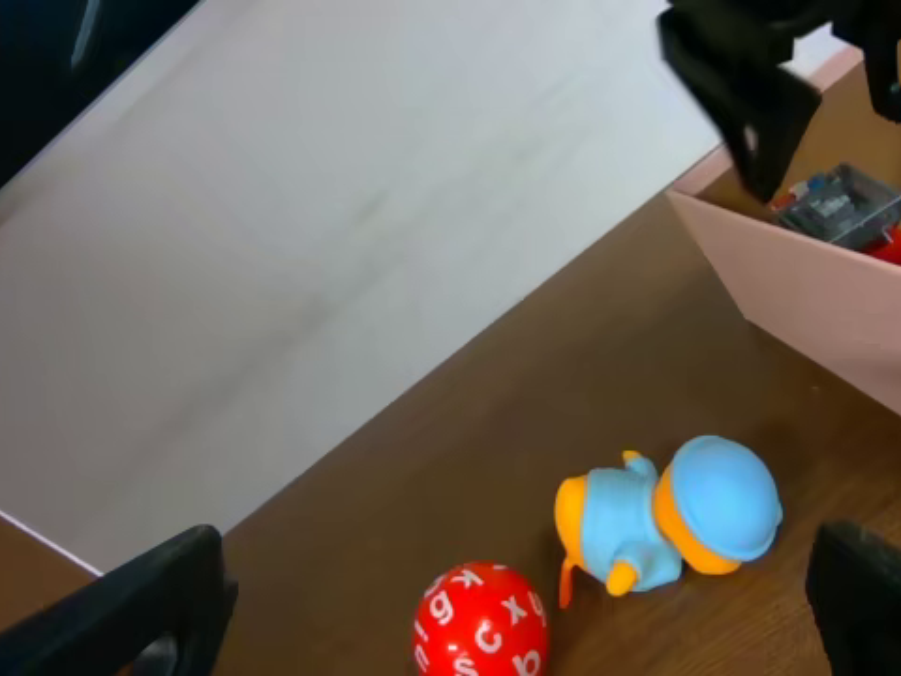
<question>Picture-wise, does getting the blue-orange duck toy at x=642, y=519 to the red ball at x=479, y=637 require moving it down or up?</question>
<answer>Down.</answer>
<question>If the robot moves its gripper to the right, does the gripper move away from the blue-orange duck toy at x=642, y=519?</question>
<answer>Nope.</answer>
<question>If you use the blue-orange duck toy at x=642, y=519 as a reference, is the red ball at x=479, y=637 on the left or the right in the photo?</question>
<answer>Left.</answer>
